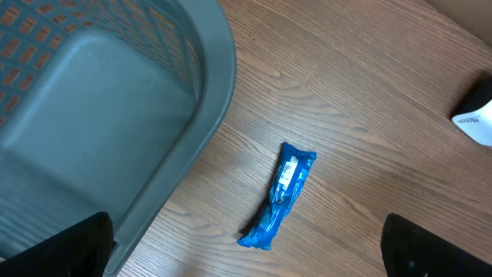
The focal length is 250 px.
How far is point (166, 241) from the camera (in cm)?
42.6
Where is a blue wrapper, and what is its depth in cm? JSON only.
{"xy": [296, 162], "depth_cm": 41.5}
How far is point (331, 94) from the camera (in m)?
0.440
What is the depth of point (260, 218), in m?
0.428
